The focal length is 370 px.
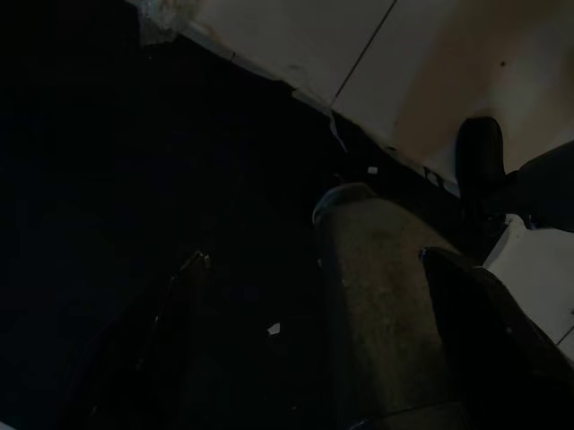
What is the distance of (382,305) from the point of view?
11.8 centimetres

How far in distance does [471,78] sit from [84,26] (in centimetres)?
59.7

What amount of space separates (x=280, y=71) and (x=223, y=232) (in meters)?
0.27

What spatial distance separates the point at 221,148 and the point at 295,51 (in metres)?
0.19

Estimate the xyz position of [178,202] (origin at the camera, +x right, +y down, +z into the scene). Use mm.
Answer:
(-186, -17, 597)

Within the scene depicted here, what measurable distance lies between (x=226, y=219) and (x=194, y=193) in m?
0.07

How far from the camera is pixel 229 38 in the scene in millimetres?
549

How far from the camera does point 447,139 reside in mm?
598

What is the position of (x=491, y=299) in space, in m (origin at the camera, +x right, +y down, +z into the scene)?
(0.041, 0.018, 0.074)

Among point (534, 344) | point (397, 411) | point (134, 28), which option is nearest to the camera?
point (534, 344)

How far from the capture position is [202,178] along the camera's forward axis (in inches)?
23.20

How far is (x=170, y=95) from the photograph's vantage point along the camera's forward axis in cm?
56.1

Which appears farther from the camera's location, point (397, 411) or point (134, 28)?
point (134, 28)

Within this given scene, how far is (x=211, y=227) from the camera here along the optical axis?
23.80 inches

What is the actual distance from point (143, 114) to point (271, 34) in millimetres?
232

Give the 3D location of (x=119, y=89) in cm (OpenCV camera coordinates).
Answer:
(-26.6, -19.1, 55.6)

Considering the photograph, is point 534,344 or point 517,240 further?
point 517,240

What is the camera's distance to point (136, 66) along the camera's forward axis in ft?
1.80

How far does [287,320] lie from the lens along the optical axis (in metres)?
0.64

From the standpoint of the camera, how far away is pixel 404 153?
23.65 inches

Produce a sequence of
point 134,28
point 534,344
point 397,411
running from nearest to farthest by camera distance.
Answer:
1. point 534,344
2. point 397,411
3. point 134,28

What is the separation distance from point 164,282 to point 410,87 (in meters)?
0.58
